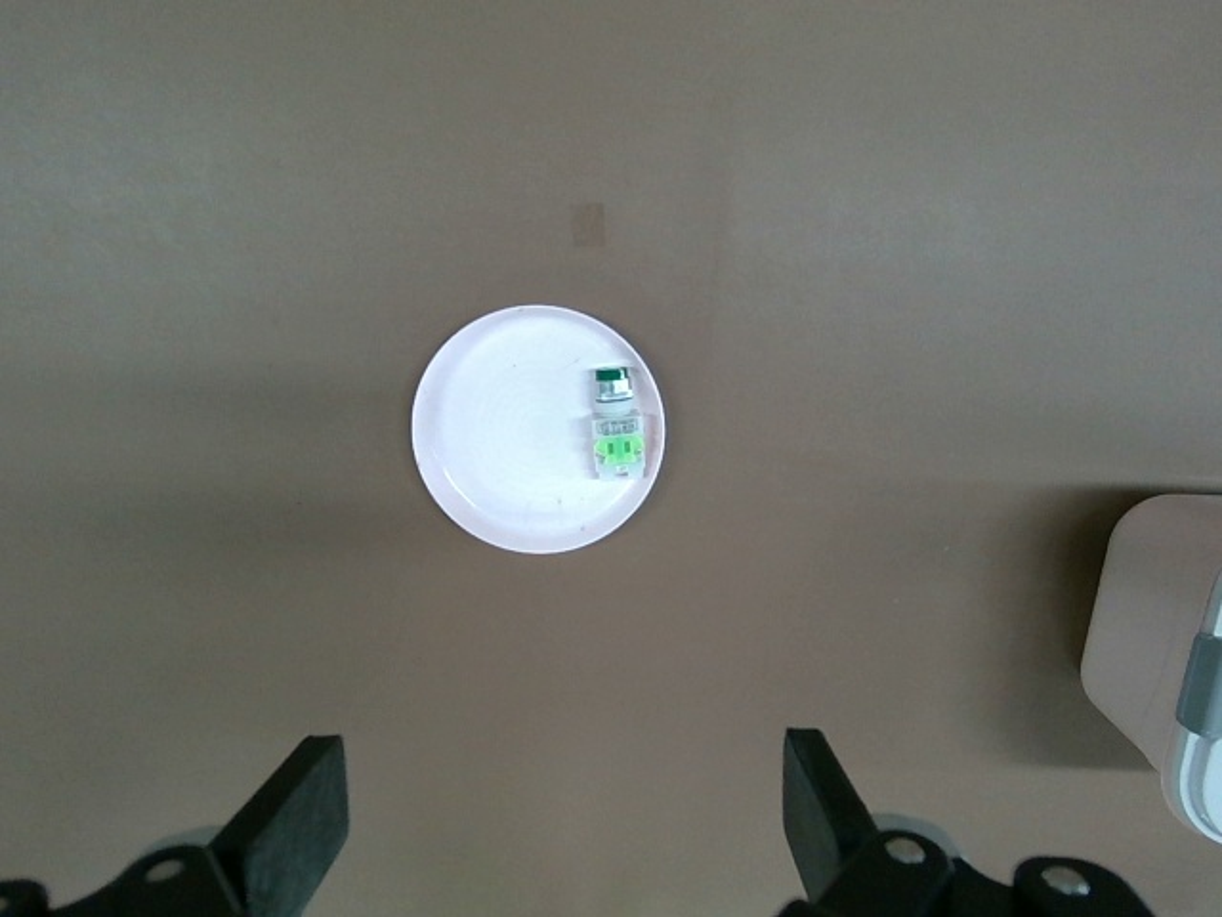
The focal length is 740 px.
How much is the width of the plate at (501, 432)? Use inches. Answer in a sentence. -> The true width of the plate at (501, 432) is 7.4 inches.
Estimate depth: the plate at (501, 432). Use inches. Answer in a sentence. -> The plate at (501, 432) lies at roughly 21.8 inches from the camera.
